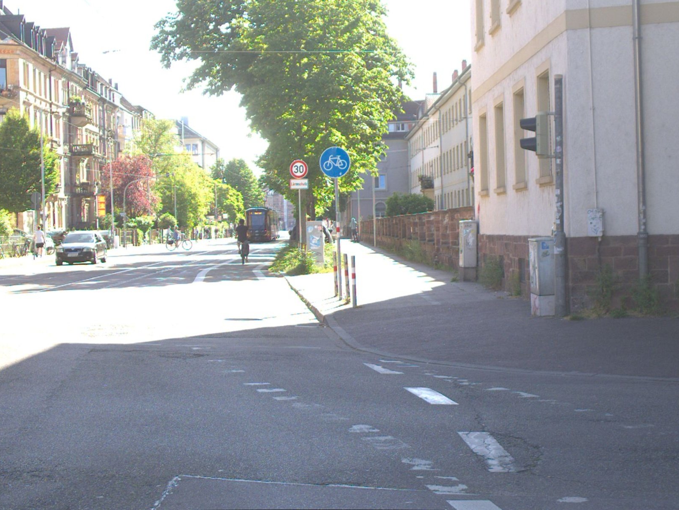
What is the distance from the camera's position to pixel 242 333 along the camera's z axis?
21.3 metres

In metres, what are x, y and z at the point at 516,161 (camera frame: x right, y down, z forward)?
(3.36, -1.76, 27.64)

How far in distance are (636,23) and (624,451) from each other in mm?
10705

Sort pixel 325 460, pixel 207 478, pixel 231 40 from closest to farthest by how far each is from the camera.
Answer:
1. pixel 207 478
2. pixel 325 460
3. pixel 231 40

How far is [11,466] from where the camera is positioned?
9128 millimetres

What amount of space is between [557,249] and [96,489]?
1269 centimetres

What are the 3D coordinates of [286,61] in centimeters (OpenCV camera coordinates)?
(-178, -648, 4902)

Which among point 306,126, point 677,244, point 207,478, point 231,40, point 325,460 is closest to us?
point 207,478

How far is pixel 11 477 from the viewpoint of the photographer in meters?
8.76

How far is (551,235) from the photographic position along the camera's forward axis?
22683 millimetres

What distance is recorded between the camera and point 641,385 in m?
14.2

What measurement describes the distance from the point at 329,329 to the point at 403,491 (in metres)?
14.2

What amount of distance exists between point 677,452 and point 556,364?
21.2ft

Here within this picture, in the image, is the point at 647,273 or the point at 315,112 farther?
the point at 315,112

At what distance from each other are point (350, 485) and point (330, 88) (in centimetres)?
4476

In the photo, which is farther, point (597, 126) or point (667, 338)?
point (597, 126)

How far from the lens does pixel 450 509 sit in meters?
8.06

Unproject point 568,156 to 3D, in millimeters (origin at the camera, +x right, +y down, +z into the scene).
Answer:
(3098, -1321, 19772)

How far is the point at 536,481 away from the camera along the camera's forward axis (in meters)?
8.92

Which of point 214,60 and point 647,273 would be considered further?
point 214,60

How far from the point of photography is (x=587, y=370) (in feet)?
51.1

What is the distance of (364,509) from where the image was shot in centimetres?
796

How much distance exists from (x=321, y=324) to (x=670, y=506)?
51.2 feet
